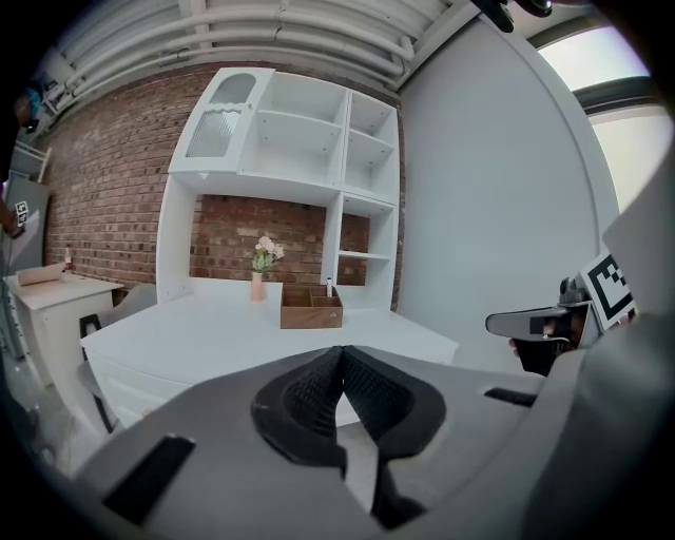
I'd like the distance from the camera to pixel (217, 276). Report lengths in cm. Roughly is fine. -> About 74 centimetres
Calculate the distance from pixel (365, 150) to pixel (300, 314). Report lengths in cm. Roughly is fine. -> About 86 centimetres
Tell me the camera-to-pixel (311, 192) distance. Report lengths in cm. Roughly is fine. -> About 65 centimetres
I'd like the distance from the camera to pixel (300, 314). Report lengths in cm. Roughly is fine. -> About 46 centimetres
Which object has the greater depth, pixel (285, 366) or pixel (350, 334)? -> Pixel (350, 334)
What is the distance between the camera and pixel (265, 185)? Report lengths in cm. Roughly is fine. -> About 59 centimetres
